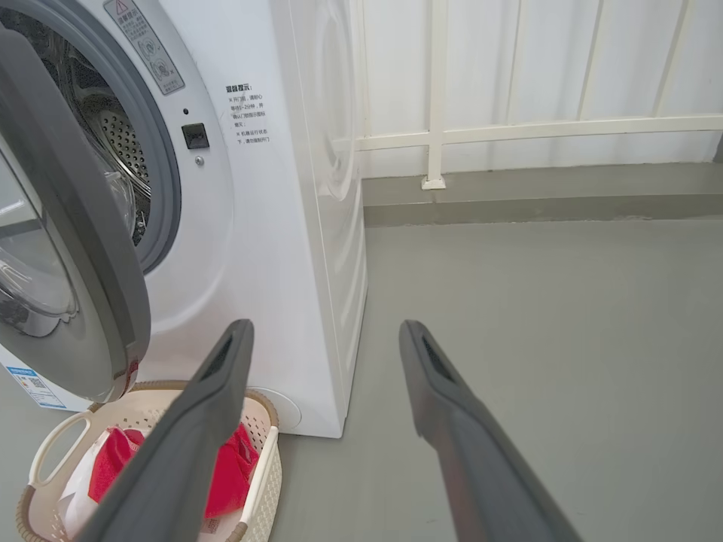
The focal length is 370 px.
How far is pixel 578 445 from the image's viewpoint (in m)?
0.55

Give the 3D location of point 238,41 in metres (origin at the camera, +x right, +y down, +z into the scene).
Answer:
(-0.092, -0.174, 0.267)

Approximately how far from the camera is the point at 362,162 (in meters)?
1.21

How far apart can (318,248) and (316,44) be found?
0.682ft

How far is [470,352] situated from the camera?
71.3cm

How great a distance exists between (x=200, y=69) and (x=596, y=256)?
99.5 centimetres

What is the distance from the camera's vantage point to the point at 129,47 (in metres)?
0.29

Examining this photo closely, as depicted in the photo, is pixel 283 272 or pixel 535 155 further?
pixel 535 155

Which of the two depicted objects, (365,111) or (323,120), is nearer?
(323,120)

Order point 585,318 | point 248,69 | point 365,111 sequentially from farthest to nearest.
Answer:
1. point 365,111
2. point 585,318
3. point 248,69

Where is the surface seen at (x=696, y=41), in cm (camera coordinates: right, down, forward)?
(85.6, -58.8, 101.1)

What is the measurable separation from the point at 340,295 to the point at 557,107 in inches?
39.34

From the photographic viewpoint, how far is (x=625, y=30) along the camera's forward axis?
3.340ft

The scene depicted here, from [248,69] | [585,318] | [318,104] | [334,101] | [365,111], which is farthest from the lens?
[365,111]

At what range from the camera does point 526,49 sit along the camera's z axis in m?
1.06

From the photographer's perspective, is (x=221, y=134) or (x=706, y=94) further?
(x=706, y=94)

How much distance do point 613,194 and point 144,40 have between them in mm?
1224

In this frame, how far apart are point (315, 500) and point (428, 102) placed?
1.06 meters

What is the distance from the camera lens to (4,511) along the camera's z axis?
0.46m

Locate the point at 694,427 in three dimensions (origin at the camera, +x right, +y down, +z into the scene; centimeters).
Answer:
(46.4, 21.9, 56.0)

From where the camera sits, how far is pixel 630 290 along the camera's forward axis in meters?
0.85

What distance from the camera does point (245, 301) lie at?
0.41 m

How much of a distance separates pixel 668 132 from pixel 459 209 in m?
0.67
